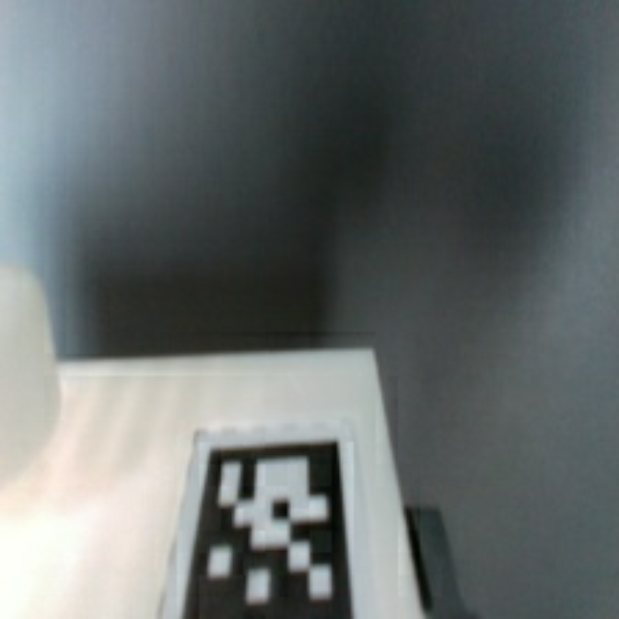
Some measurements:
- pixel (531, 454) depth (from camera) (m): 0.117
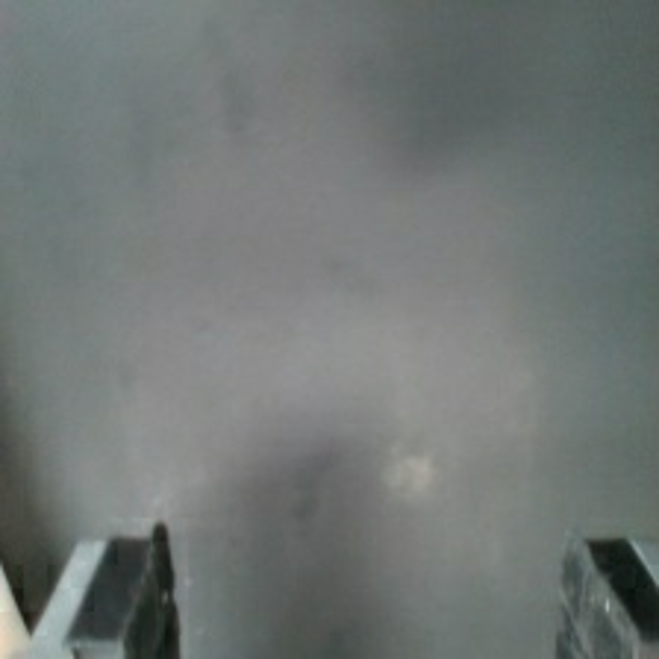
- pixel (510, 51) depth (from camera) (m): 0.110
